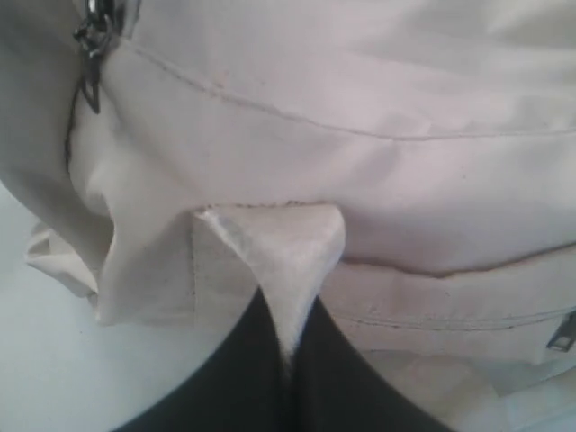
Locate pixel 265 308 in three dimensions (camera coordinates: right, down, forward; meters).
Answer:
(-0.005, 0.025, 0.098)

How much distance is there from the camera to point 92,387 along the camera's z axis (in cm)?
27.4

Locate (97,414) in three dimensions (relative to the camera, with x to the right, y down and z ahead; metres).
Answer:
(-0.114, 0.131, 0.269)

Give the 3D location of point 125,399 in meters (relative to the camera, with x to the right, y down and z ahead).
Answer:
(-0.098, 0.123, 0.271)

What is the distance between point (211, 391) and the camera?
6.8 cm

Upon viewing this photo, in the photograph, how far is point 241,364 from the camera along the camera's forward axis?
7.7 centimetres

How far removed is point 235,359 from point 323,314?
26mm

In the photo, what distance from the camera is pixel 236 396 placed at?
67mm

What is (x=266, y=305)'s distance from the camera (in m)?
0.099

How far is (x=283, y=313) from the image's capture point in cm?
9.7

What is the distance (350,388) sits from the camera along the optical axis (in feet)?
0.231

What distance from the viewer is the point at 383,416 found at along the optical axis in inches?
2.46

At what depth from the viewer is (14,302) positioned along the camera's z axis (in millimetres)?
289
